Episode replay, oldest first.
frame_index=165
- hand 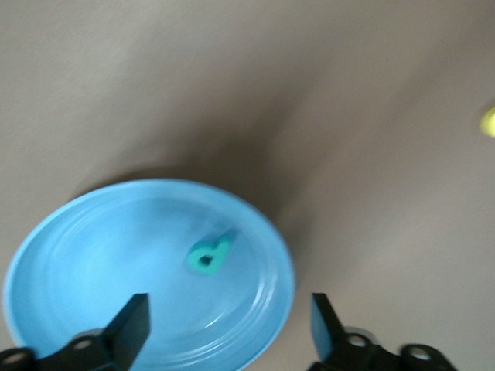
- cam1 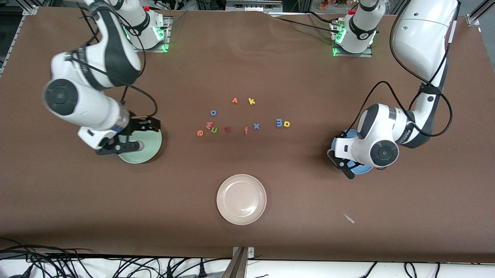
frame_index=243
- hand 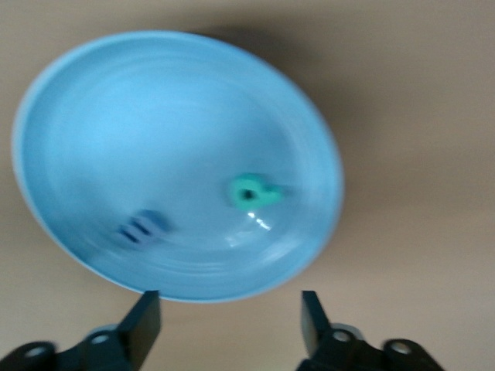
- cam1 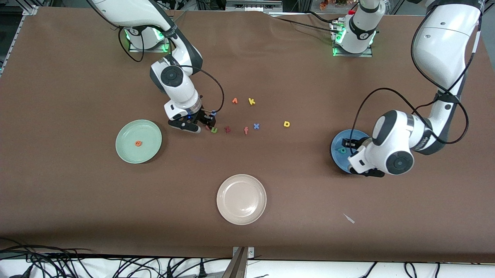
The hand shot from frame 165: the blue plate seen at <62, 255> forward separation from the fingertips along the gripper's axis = 4.1 centimetres
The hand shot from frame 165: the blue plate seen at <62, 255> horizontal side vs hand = left
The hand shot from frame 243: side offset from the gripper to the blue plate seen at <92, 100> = 7.9 centimetres to the left
